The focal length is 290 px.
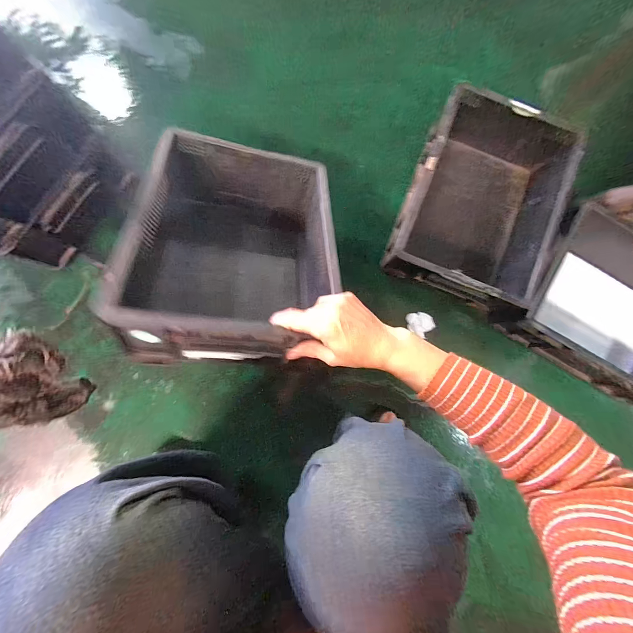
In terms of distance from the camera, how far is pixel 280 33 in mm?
652

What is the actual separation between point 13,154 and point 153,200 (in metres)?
0.22

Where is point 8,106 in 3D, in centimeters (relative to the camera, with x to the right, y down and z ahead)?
(-37.9, -25.8, 35.8)

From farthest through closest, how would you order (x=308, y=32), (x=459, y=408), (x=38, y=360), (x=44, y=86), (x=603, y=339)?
(x=308, y=32), (x=603, y=339), (x=44, y=86), (x=38, y=360), (x=459, y=408)

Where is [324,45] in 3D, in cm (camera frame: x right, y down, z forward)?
(1.7, -61.3, 65.8)

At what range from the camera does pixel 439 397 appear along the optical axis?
27.9cm

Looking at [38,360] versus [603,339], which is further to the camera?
[603,339]

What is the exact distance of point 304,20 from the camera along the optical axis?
665 millimetres

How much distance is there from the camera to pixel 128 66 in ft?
2.03

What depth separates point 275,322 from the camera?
30.7 centimetres

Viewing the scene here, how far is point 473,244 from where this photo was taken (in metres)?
0.61

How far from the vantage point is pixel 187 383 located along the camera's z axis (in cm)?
55.4

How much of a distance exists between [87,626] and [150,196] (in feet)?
1.22

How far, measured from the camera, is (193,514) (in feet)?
0.80

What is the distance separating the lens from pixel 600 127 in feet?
2.46

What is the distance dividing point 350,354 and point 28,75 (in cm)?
52.1

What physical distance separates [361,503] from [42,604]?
181mm

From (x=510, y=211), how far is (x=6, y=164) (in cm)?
85.1

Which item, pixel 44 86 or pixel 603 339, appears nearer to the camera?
pixel 44 86

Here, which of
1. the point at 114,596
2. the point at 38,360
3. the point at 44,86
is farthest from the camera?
the point at 44,86

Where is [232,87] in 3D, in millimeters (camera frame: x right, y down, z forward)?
(-184, -503, 638)

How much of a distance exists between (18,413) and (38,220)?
339 millimetres

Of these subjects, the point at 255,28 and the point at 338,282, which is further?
the point at 255,28
